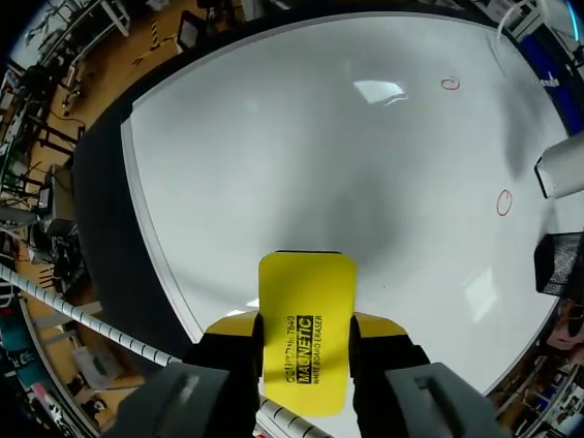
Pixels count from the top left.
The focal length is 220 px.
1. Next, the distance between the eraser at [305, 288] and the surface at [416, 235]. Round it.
12 centimeters
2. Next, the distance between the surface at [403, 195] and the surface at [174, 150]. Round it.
22 centimeters
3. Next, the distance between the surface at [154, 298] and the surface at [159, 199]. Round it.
9 centimeters
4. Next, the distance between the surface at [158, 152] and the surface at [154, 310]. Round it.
16 centimeters
